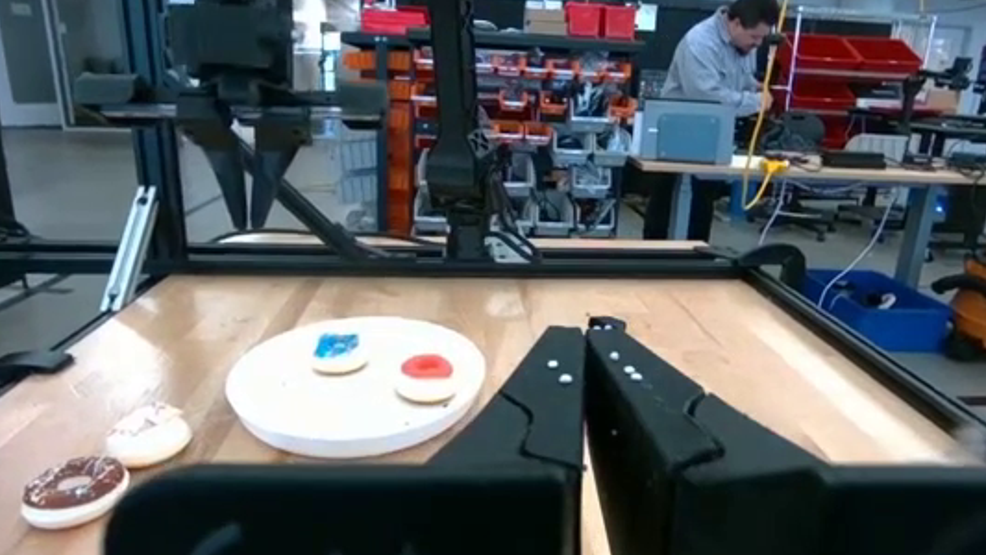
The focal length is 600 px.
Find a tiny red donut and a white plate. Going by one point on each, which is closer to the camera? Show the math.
Tiny red donut: at (431, 367), depth: about 46.9 cm
White plate: at (320, 417), depth: about 42.2 cm
Comparison: 42.2 < 46.9
Closer to the camera: white plate
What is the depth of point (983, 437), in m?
0.432
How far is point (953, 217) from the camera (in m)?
3.472
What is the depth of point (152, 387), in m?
0.466
